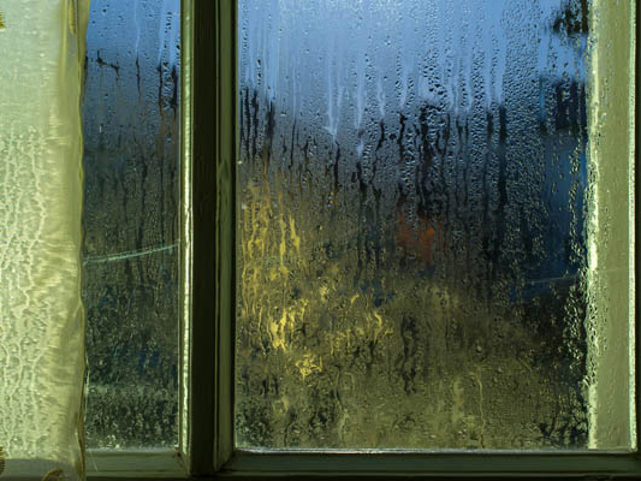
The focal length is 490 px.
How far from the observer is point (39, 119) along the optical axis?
1.90 ft

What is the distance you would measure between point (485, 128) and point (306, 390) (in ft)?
1.74

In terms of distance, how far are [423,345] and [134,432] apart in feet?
1.65

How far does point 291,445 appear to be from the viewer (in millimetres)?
824

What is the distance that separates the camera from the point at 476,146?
0.82 meters

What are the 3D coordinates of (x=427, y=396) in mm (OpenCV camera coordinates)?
(179, 260, 823)

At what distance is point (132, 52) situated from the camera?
82cm

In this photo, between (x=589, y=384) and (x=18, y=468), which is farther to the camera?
(x=589, y=384)

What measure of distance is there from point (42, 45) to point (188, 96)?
9.2 inches

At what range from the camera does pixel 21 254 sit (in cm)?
58

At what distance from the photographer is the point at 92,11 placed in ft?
2.68

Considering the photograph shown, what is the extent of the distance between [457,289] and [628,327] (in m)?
0.28

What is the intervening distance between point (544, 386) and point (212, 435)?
21.7 inches

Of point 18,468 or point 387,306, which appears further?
point 387,306

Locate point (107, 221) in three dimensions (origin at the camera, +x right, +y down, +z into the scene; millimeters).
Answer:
(-353, -31, 811)

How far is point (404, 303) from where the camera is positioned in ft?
2.70

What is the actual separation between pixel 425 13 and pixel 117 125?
0.55 meters

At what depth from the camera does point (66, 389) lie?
0.57 meters

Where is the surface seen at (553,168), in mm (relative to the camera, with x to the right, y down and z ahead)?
(390, -120, 827)

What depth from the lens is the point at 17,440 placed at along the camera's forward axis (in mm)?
574

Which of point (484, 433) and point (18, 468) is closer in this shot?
point (18, 468)
